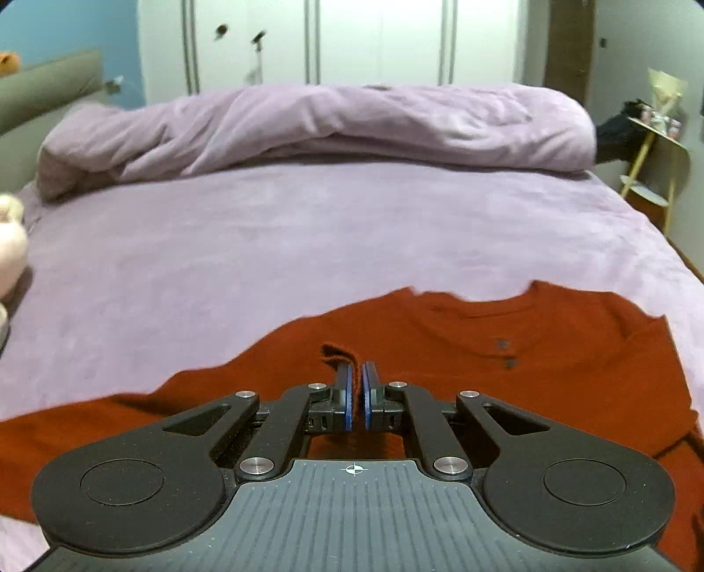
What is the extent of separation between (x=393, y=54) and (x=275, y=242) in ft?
5.753

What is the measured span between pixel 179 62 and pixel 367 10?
3.999 feet

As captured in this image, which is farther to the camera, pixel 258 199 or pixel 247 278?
pixel 258 199

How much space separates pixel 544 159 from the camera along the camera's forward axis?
64.8 centimetres

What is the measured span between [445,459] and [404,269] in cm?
34.0

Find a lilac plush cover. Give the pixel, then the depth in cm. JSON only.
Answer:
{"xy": [286, 237], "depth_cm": 45.2}

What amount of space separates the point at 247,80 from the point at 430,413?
2162 millimetres

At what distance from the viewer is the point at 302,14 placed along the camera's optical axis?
137.3cm

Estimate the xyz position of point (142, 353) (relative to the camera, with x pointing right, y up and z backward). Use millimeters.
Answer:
(-223, -65, -293)

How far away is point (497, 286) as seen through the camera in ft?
1.204

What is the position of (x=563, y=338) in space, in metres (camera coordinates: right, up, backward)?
(0.225, -0.049, -0.295)

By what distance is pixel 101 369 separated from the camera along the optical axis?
271 millimetres

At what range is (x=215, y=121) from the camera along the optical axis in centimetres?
65.2

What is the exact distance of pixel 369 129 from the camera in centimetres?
63.7

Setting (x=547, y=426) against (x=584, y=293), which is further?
(x=584, y=293)

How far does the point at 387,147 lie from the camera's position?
0.672m

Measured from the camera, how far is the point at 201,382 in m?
0.257

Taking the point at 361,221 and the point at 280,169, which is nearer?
the point at 361,221
